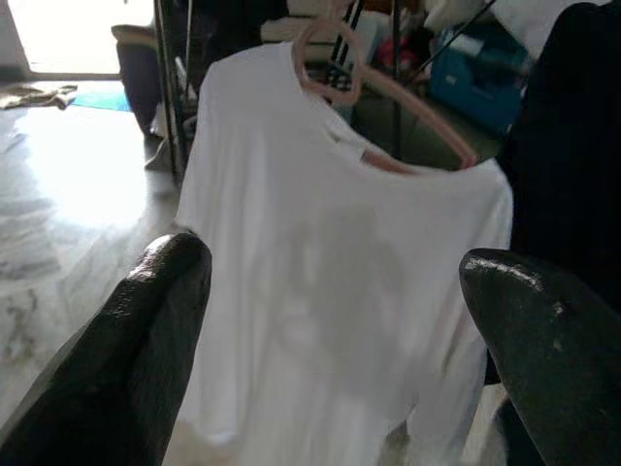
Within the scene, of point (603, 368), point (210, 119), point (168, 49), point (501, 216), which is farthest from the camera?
point (168, 49)

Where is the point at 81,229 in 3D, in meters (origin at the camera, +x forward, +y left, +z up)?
(1.198, 0.708, 0.007)

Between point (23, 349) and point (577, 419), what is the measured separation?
1091 mm

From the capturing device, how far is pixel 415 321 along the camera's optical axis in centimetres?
36.9

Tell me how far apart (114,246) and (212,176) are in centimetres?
83.1

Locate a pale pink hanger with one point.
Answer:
(387,108)

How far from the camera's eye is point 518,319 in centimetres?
8.1

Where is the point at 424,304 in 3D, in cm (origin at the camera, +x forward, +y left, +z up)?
(35.9, -10.0, -6.6)

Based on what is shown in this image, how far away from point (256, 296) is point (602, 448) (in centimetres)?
45.3

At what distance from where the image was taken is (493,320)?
9.0cm

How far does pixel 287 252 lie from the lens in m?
0.439

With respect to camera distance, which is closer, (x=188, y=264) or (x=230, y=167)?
(x=188, y=264)

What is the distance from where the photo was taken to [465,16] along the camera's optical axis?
1.047m

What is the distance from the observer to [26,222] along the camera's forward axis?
1.197m

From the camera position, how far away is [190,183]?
491 mm

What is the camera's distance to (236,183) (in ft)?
1.487

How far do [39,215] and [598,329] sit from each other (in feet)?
4.861

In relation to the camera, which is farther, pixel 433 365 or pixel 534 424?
pixel 433 365
